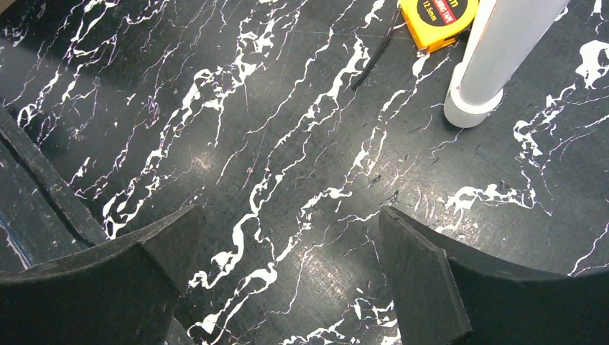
Which sits closer to the camera, the surface at (80, 193) or the surface at (393, 141), in this frame?
the surface at (393, 141)
With the surface at (496, 81) as zero, what's the depth of the surface at (195, 95)?
about 16.2 cm
Need depth of the surface at (143, 131) from the camera.
about 35.6 cm
Could you check if the surface at (266, 217) is closer to the camera than 14 cm?
no
is the camera less than 20 cm away from the surface at (239, 250)
no
